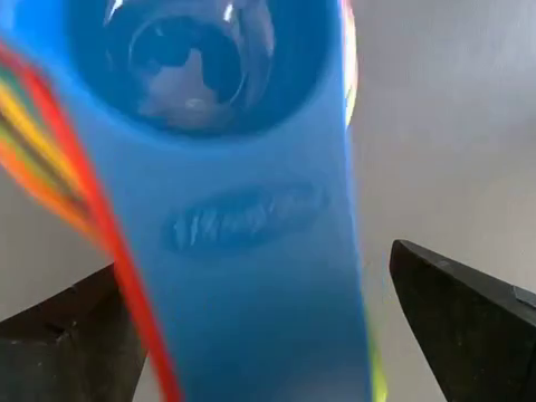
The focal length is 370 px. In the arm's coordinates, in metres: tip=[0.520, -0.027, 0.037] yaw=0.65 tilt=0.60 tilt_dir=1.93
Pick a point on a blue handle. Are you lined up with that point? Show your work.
Blue handle: at (257, 268)
Going straight down, the gripper lands at: (291, 263)
Gap right in the picture ≈ -0.019 m
Gap up in the picture ≈ -0.003 m
Picture right, in the arm's axes = (cos(yaw), sin(yaw)) = (cos(0.65), sin(0.65)) = (0.796, 0.605)
Picture up, in the arm's axes = (-sin(yaw), cos(yaw)) = (-0.605, 0.796)
Move = gap right · picture right + gap up · picture up = -0.019 · (0.796, 0.605) + (-0.003) · (-0.605, 0.796) = (-0.013, -0.014) m
Goal = tip + move = (0.520, -0.027) + (-0.013, -0.014) = (0.507, -0.041) m
Distance to move = √((-0.013)² + (-0.014)²) = 0.019 m
Lined up (within 0.02 m)? 0.019 < 0.02, so yes
